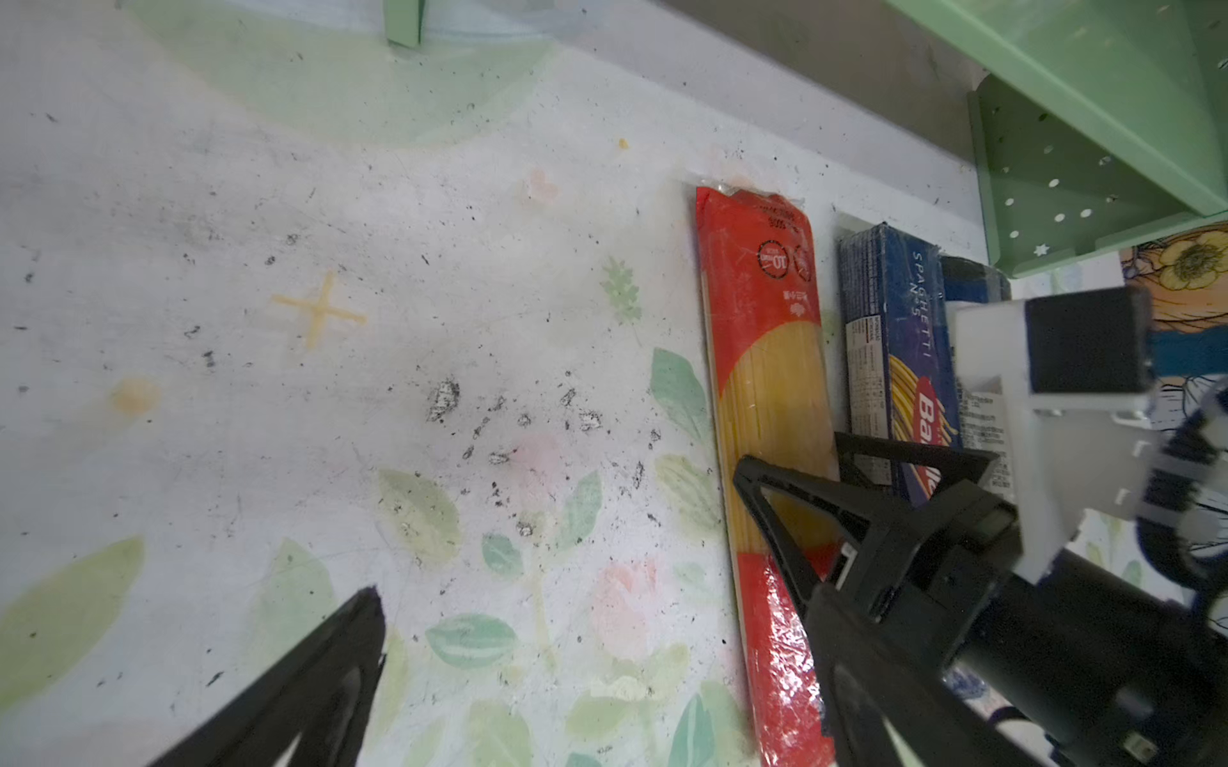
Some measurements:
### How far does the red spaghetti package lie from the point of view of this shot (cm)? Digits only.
22.4

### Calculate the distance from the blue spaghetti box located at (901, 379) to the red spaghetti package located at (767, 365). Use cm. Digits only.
10.6

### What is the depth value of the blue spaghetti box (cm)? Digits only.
26.3

